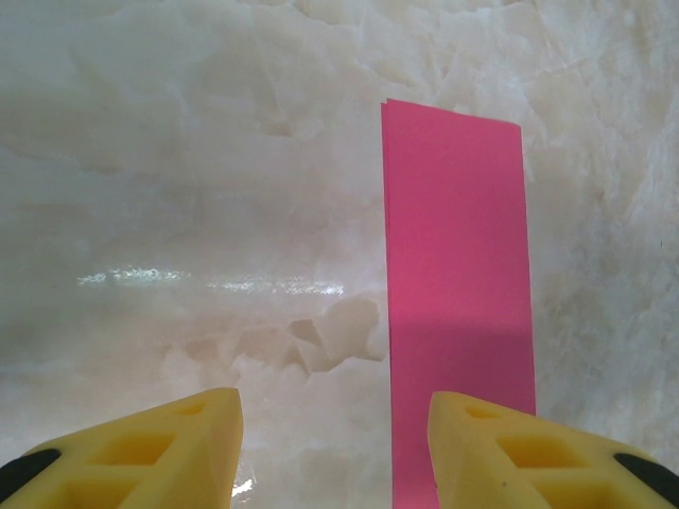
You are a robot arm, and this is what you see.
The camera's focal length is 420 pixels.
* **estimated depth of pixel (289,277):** 14.5 cm.
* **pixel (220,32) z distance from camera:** 12.7 cm.
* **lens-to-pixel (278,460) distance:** 14.5 cm.
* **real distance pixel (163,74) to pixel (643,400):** 39.8 cm.
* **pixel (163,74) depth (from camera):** 11.9 cm.
